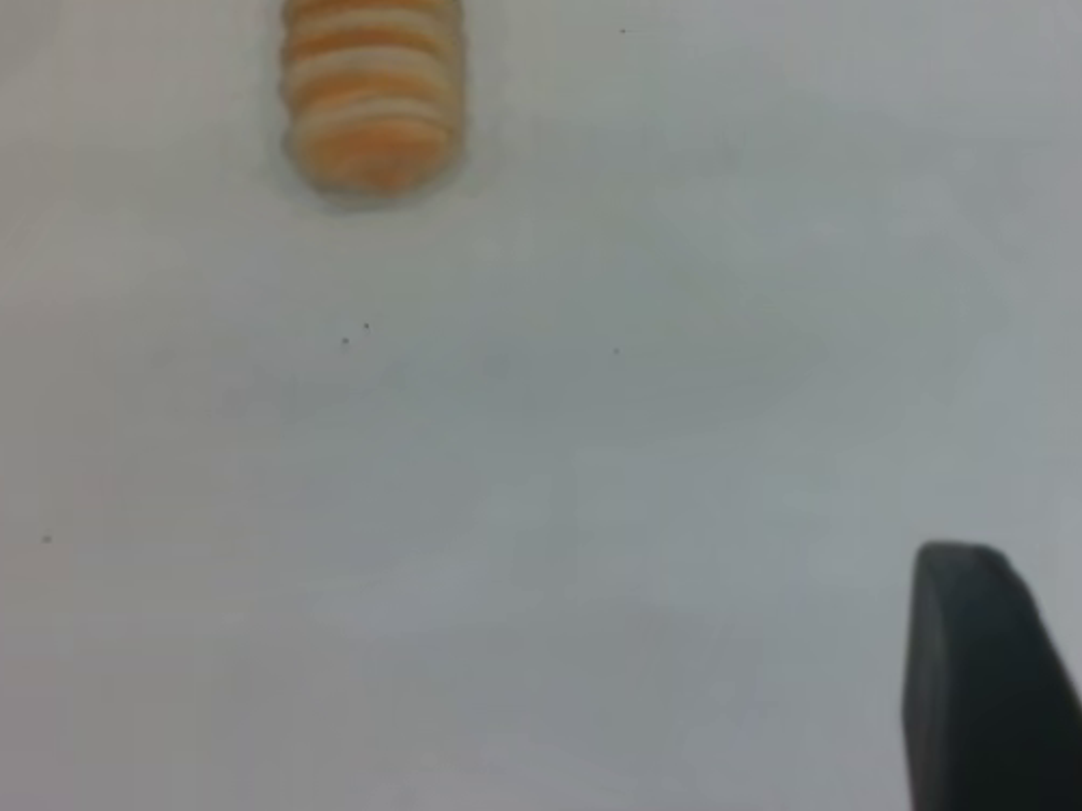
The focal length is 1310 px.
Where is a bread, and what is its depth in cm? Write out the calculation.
Location: (373, 5)
Endpoints: (285, 19), (460, 19)
Span in the image = 460 - 285 = 175 px
True span: about 6.2 cm
Depth = focal length * true span / span in the image = 1310 * 6.2 / 175 = 46.4 cm
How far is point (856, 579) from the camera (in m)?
0.43
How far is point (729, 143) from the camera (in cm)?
50.3
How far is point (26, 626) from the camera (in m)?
0.41
